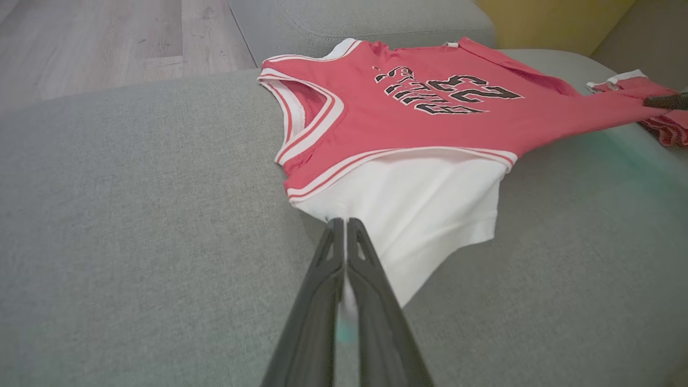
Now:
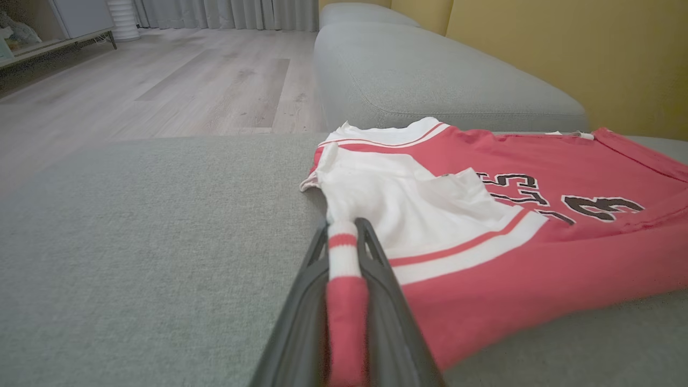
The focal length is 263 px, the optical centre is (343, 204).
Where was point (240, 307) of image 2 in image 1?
[250, 227]
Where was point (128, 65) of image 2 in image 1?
out of view
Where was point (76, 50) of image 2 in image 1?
out of view
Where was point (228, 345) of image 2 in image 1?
[251, 252]
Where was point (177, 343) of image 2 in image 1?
[213, 259]
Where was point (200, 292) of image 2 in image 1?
[213, 224]
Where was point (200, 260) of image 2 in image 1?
[202, 202]
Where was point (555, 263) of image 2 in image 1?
hidden
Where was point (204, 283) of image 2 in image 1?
[214, 217]
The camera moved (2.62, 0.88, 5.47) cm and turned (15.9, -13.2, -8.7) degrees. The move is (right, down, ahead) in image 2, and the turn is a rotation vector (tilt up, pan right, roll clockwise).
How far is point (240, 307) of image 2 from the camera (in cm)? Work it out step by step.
Same point in image 1: (250, 227)
Lens distortion: small
Corrected for the turn = (250, 227) rotated by (-15.9, 13.2, 8.7) degrees = (303, 291)
Parallax in x = 303 - 240 = 63 px
Pixels from centre = 303 - 343 = -40 px
Depth = (focal length · move right - pixels from centre · move ahead) / parallax = (263 · 2.62 - (-40) · 5.47) / 63 = (689.06 - (-218.8)) / 63 = 907.86 / 63 = 14.4 cm
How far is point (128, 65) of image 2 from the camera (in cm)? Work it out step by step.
Same point in image 1: out of view, so can't triangulate
Estimated depth ≈ 172.5 cm
